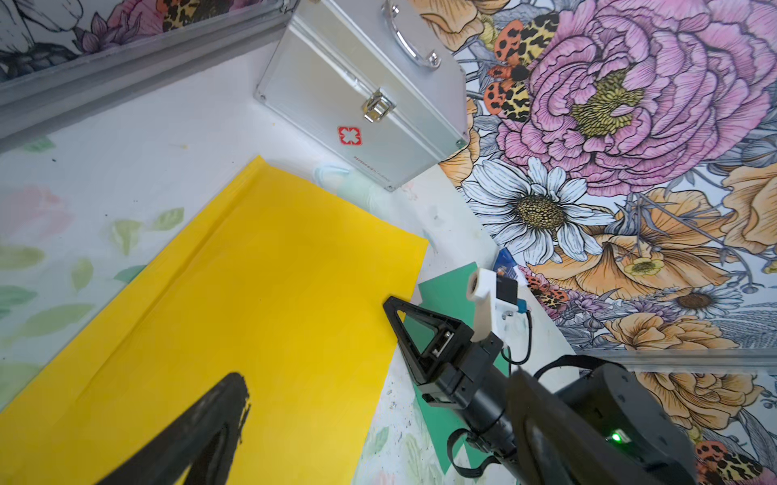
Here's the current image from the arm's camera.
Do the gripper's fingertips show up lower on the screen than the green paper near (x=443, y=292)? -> Yes.
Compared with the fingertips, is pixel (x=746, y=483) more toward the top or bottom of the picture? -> Pixel (x=746, y=483) is nearer the bottom of the picture than the fingertips.
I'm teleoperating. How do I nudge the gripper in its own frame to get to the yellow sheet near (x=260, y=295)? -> It's 11.8 centimeters to the left, 8.3 centimeters down and 15.2 centimeters forward in the gripper's frame.
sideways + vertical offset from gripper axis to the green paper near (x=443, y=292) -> The in-plane displacement from the gripper axis to the green paper near (x=443, y=292) amounts to 11.6 centimeters to the right and 22.6 centimeters down.
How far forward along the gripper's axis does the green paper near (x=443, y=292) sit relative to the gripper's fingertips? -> Close to 34.0 centimeters.
